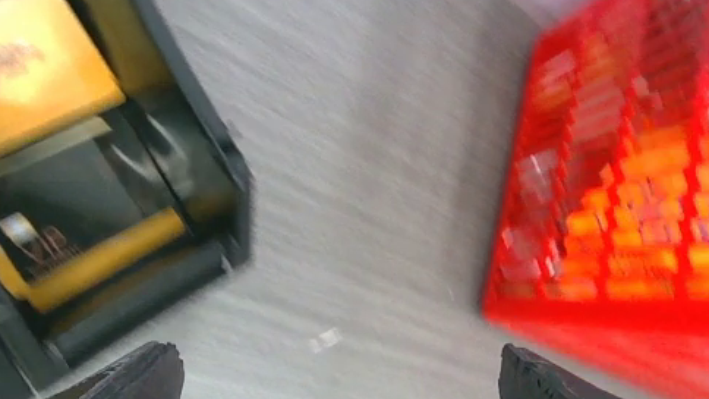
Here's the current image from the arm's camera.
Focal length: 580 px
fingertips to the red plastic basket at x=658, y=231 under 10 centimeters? No
